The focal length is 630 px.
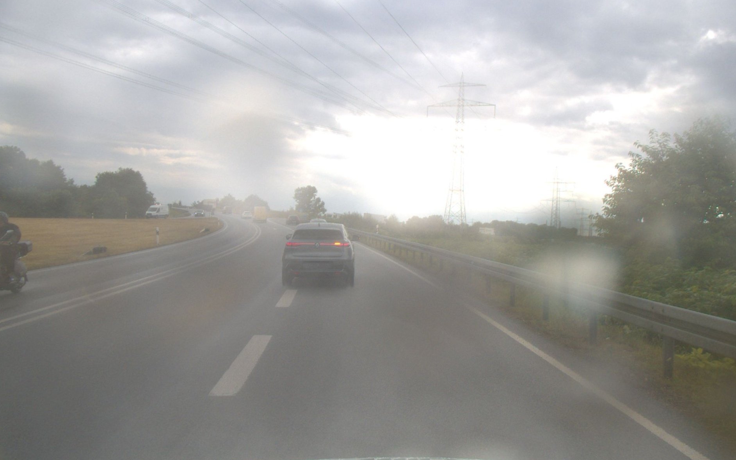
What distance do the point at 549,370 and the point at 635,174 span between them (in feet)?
36.1

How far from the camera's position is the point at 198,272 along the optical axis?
770 inches

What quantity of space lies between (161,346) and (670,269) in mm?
9314

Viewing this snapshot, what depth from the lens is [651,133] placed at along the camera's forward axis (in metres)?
16.2

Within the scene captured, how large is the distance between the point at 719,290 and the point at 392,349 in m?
6.41

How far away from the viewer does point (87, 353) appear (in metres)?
7.58

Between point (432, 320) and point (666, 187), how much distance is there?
8158 mm

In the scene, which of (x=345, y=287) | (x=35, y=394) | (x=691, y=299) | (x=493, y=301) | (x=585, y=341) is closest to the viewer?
(x=35, y=394)

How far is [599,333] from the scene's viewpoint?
9312 millimetres

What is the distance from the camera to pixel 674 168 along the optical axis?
50.6ft

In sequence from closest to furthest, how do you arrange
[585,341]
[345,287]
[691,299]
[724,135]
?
1. [585,341]
2. [691,299]
3. [345,287]
4. [724,135]

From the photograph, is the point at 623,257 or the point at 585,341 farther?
the point at 623,257

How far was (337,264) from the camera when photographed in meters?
14.1

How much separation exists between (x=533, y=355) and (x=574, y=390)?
1.50 metres

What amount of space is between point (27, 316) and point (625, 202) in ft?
43.3

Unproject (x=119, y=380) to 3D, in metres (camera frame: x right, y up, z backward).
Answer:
(-2.49, -1.43, -6.35)

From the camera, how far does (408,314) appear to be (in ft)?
35.5

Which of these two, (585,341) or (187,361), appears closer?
(187,361)

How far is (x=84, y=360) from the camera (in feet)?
23.6

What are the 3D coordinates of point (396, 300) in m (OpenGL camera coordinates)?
(0.60, -1.39, -13.12)

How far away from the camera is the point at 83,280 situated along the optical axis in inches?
662

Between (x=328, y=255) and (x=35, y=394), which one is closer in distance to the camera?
(x=35, y=394)

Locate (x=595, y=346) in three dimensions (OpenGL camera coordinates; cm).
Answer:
(295, -144, -815)
